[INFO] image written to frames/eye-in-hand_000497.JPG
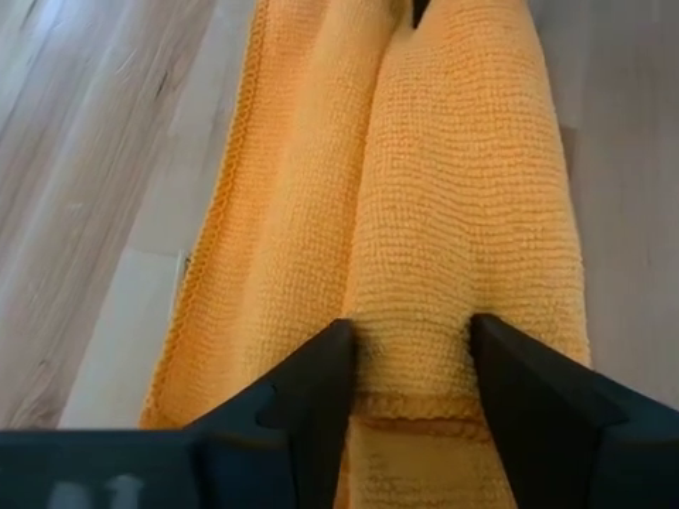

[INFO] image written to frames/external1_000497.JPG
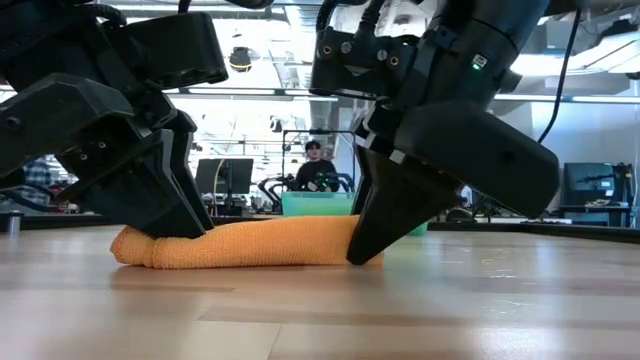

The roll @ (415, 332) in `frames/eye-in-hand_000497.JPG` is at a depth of 101 mm.
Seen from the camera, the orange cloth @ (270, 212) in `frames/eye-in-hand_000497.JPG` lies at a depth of 125 mm.
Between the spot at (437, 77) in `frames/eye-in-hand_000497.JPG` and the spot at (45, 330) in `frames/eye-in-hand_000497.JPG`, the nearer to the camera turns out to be the spot at (437, 77) in `frames/eye-in-hand_000497.JPG`.
